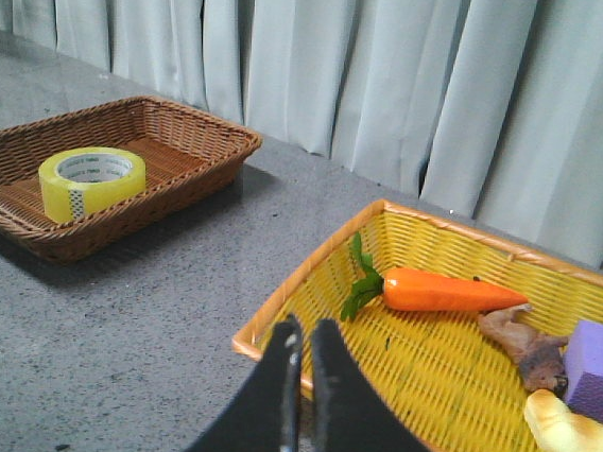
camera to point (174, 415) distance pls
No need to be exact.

Maybe 16in.

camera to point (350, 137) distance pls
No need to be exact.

Maybe 31in.

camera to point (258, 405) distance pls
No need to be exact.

Maybe 3in.

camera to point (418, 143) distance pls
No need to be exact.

Maybe 28in.

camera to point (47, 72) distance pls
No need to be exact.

Maybe 40in.

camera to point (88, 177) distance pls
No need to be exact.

Maybe 24in.

